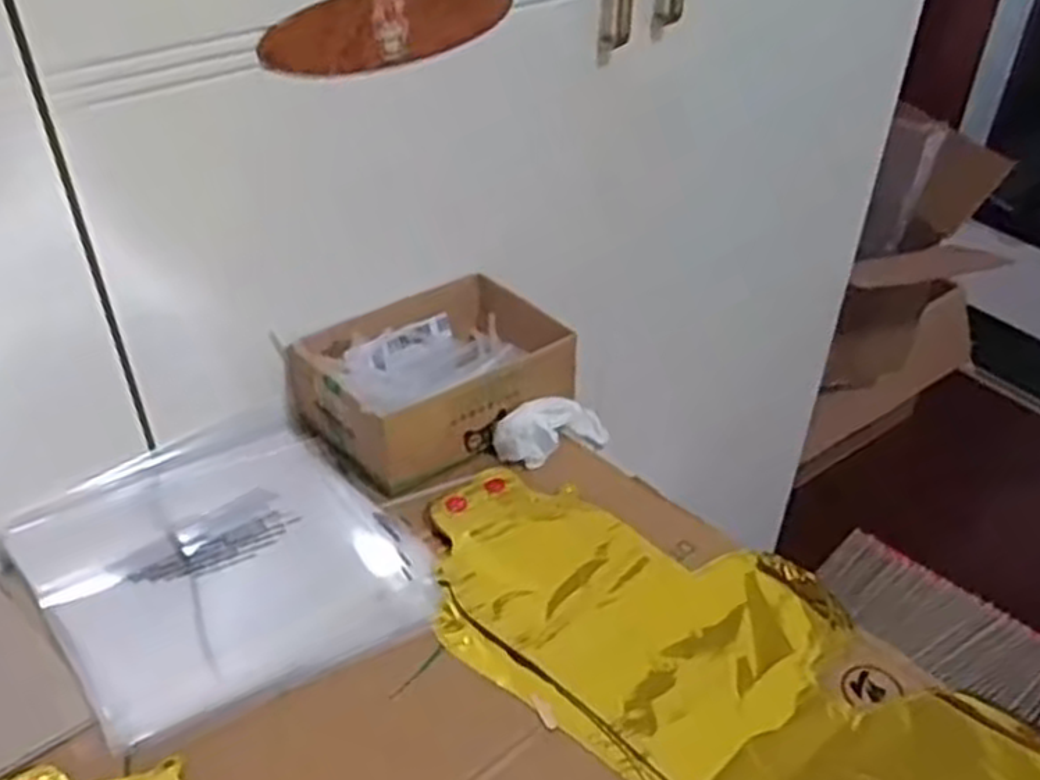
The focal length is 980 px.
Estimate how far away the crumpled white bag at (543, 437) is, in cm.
76.4
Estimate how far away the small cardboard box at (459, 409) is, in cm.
75.9
